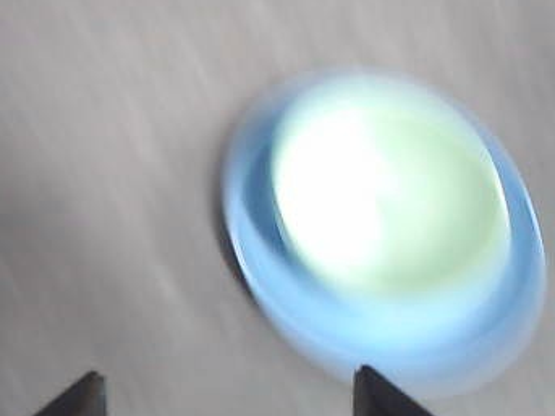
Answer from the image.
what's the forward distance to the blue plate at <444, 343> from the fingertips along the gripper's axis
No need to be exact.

11 inches

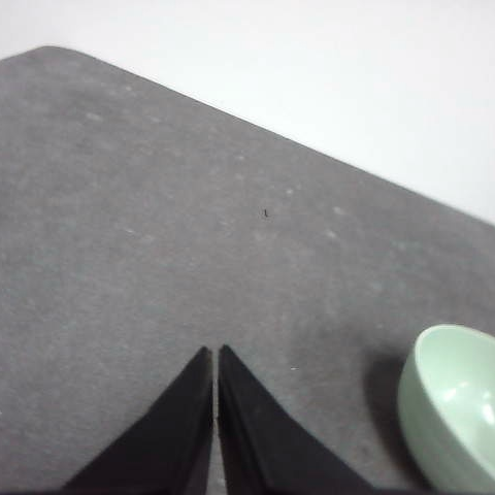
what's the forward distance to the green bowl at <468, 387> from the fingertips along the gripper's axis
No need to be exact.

7 inches

